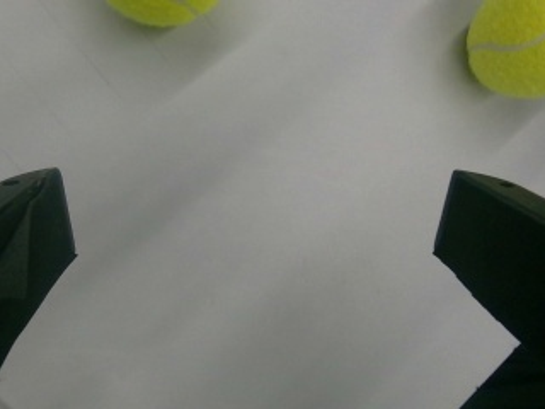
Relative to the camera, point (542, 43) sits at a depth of 18.9 cm.
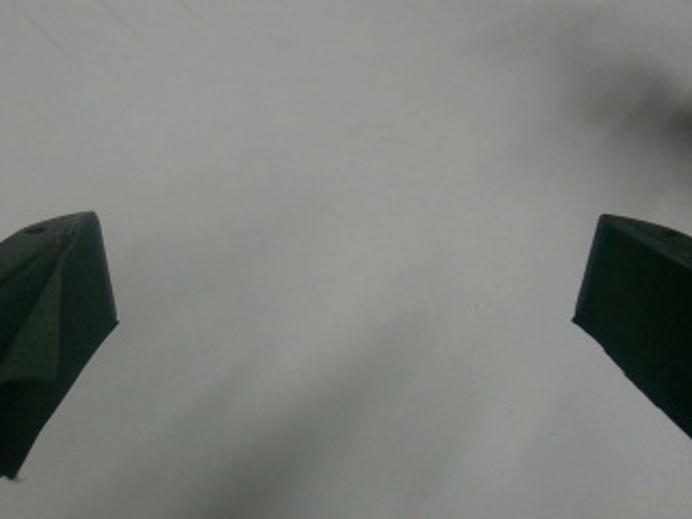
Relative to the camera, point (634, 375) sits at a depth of 8.2 cm.
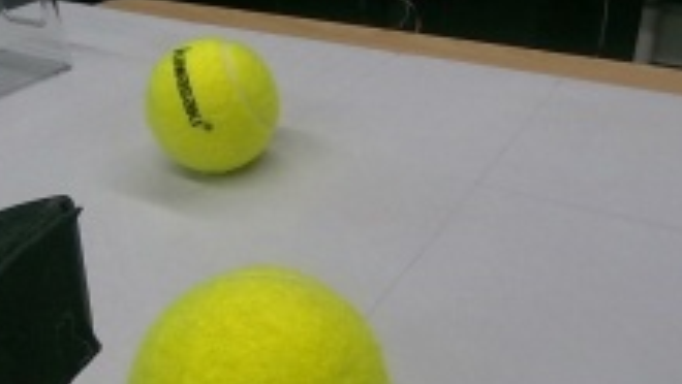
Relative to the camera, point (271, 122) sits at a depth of 32.8 cm.
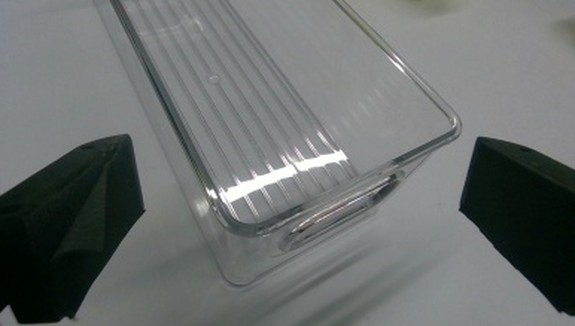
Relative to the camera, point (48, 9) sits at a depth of 22.1 cm.
